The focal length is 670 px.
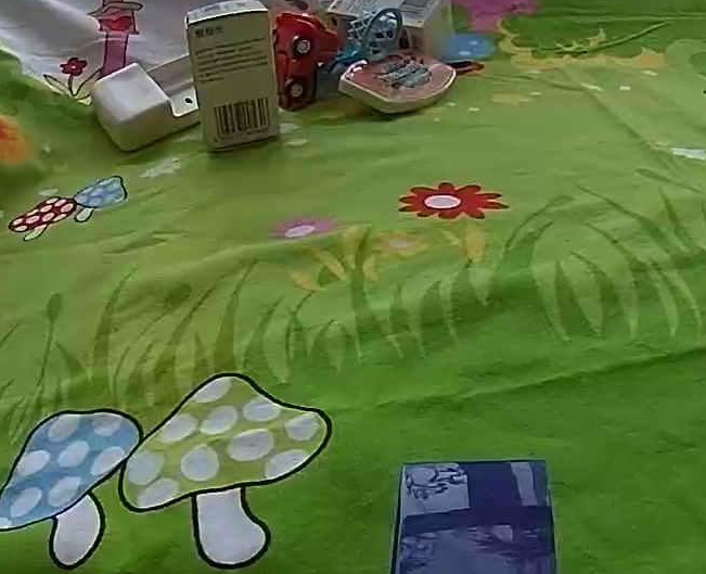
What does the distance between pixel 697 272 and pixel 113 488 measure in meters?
0.201

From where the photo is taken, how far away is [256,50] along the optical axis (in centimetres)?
31.1

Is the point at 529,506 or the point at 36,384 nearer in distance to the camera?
the point at 529,506

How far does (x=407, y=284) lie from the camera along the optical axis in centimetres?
22.4

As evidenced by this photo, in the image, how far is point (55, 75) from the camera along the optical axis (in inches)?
15.34

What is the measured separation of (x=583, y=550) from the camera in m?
0.137

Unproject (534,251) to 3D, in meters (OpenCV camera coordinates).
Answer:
(0.064, -0.014, 0.232)

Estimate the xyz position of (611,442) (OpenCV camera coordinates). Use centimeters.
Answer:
(6.7, 3.9, 16.1)

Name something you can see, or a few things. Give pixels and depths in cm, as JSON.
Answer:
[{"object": "white adapter", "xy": [136, 102], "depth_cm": 35.8}, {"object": "green cartoon cloth", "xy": [586, 324], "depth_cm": 19.7}, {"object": "barcode carton", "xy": [233, 75], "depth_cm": 31.5}, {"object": "red toy car", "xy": [304, 53], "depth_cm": 35.5}]

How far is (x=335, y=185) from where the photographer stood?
0.288 meters

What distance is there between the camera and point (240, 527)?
150mm

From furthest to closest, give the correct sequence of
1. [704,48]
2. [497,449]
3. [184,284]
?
[704,48] > [184,284] > [497,449]

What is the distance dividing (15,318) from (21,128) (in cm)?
16.0

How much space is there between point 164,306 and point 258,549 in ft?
0.365

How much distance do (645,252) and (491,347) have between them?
7.8 cm

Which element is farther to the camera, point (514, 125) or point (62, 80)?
point (62, 80)

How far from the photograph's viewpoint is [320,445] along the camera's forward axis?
168mm

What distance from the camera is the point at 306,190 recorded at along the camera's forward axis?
0.940 feet
